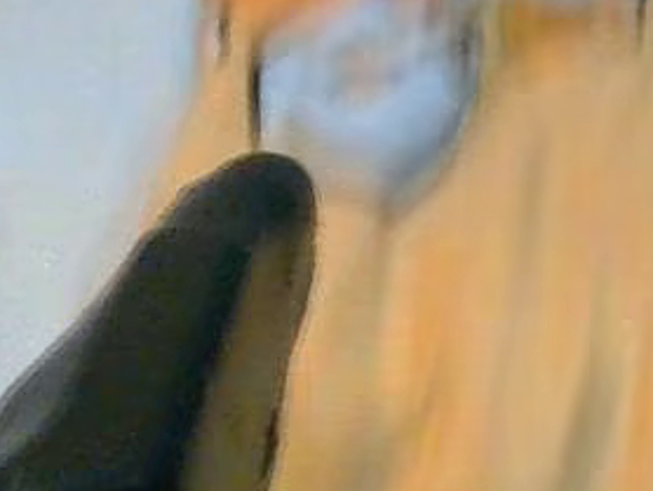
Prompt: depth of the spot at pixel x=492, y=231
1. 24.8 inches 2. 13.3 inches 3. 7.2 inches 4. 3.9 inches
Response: 2. 13.3 inches

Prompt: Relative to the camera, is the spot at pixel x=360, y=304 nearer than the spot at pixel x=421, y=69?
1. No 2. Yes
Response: 2. Yes

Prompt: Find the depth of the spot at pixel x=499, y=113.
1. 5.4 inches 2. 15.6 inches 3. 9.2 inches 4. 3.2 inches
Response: 2. 15.6 inches

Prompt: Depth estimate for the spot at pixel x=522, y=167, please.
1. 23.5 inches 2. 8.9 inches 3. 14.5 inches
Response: 3. 14.5 inches

